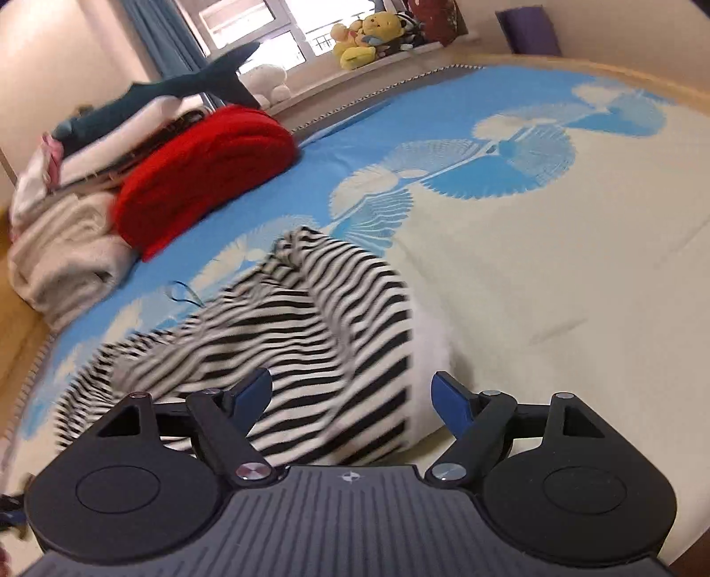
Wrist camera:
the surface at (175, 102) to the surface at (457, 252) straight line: 38.5 inches
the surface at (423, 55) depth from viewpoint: 43.9 inches
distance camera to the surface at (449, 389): 4.4 inches
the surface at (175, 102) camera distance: 31.0 inches
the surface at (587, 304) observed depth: 8.5 inches
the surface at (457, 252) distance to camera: 12.9 inches
